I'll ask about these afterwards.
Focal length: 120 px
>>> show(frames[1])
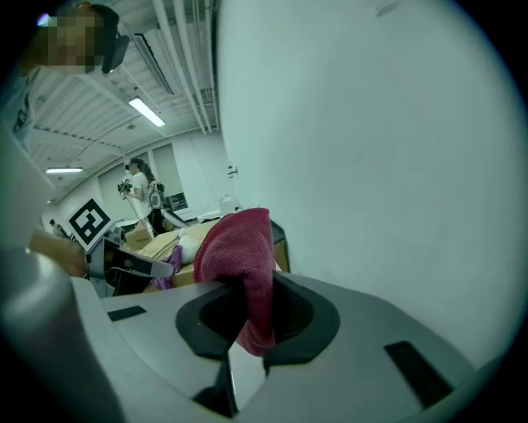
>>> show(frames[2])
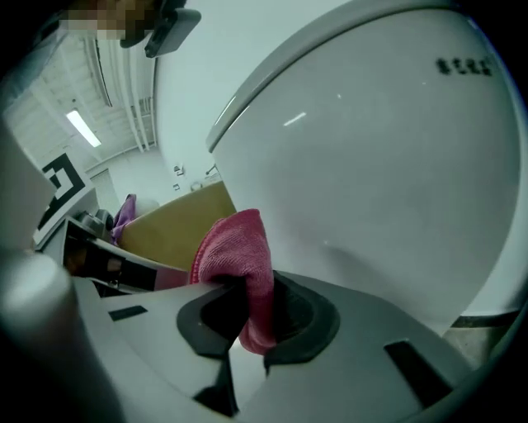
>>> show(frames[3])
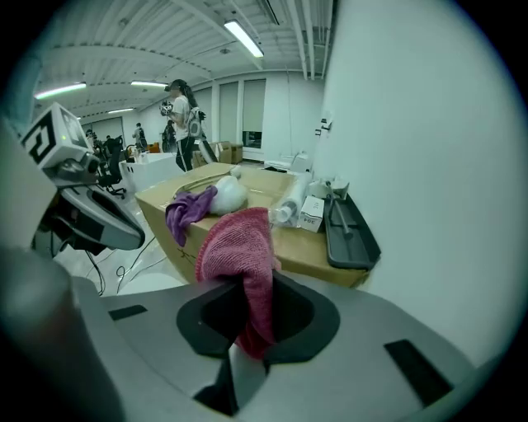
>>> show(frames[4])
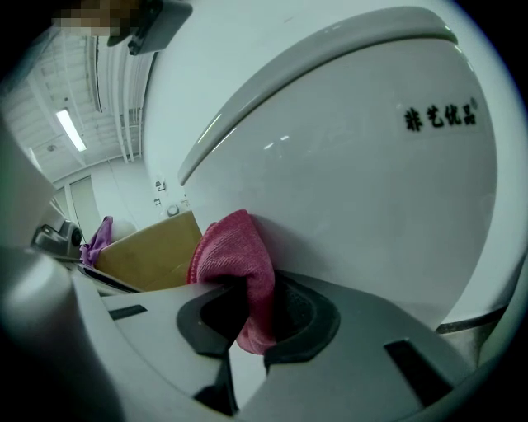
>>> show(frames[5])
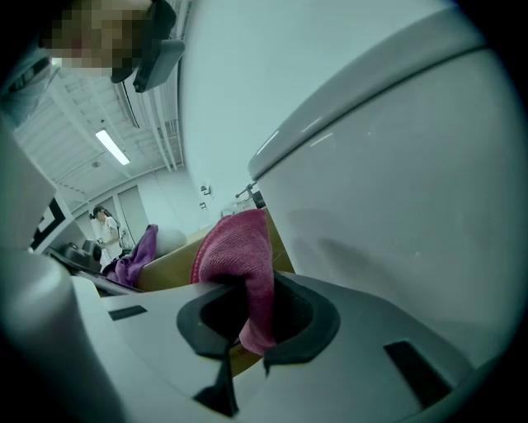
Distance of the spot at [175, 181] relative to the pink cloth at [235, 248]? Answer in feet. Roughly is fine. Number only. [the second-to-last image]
4

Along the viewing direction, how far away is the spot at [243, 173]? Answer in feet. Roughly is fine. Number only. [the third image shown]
2

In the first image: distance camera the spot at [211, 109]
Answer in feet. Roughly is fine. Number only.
8

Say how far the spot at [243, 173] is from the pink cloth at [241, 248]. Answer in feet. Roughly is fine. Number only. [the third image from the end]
2

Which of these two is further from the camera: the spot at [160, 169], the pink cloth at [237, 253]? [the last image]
spot at [160, 169]

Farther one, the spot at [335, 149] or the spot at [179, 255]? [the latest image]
spot at [179, 255]

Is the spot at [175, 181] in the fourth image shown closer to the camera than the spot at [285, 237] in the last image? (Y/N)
N

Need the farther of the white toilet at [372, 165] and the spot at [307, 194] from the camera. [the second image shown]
spot at [307, 194]

